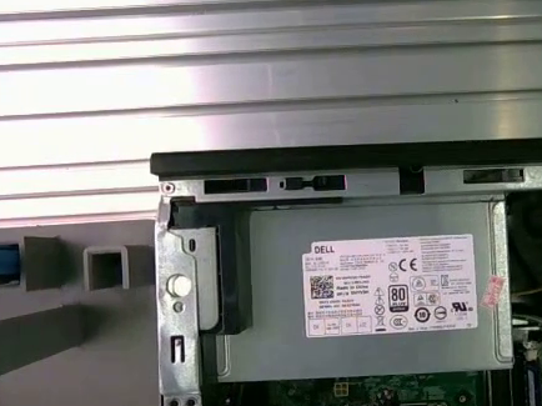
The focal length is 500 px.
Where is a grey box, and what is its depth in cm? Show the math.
Pixel: (272, 350)
Endpoints: (252, 293), (506, 281)
Size in pixels = √((506 - 252)² + (293 - 281)²) = 254 px
Actual size ≈ 11.4 cm
Distance = focal length · actual size / size in pixels = 500 · 11.4 / 254 = 22.4 cm
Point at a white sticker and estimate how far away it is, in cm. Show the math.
Pixel: (397, 284)
Endpoints: (303, 290), (474, 281)
Size in pixels = √((474 - 303)² + (290 - 281)²) = 171 px
Actual size ≈ 7.7 cm
Distance = focal length · actual size / size in pixels = 500 · 7.7 / 171 = 22.5 cm
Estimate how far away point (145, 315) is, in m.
0.37
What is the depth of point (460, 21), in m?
0.39
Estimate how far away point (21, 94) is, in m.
0.38
